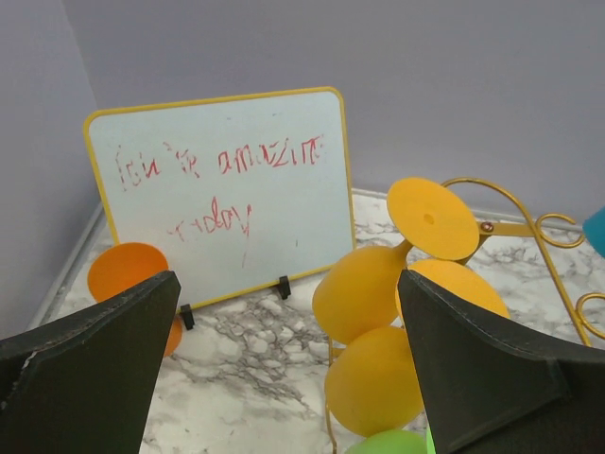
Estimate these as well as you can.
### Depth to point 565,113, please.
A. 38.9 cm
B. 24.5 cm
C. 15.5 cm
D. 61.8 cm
D

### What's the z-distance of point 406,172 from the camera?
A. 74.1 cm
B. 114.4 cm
A

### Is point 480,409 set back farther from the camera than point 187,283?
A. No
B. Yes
A

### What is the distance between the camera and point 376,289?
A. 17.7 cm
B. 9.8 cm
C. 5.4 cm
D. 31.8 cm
D

